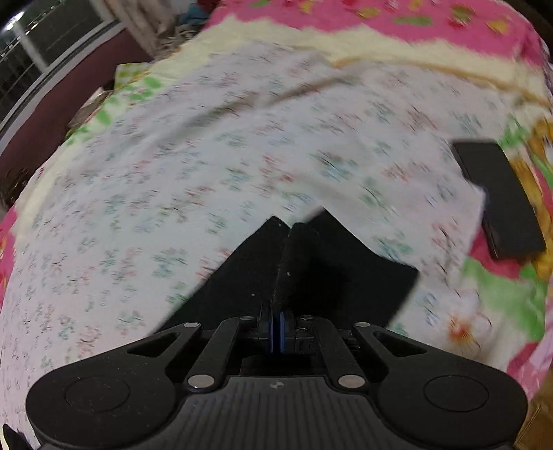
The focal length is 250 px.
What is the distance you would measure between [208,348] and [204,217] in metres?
0.212

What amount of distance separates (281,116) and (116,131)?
371 mm

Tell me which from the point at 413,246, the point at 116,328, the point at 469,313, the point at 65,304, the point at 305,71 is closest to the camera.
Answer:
the point at 469,313

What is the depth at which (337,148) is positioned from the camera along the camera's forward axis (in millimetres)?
262

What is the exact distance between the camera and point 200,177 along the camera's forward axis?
0.304m

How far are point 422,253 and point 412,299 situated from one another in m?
0.038

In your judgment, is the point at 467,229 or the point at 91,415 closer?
the point at 91,415

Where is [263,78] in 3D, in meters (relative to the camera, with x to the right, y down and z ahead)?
(-0.026, -0.301, 0.402)

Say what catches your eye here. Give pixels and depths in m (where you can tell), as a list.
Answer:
- pants [304,273]
- pale floral sheet [194,180]: 0.305 m

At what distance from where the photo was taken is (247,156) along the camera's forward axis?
0.296 meters

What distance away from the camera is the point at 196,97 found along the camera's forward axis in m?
0.417

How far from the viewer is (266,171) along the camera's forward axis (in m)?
0.273

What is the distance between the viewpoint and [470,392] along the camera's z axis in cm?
4.1

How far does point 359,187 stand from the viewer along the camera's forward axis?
23.0cm

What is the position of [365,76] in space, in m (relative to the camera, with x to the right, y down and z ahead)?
(0.139, -0.264, 0.328)

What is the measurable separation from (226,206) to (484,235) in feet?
0.861

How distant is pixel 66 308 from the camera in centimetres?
26.5

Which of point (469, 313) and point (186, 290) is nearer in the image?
point (469, 313)
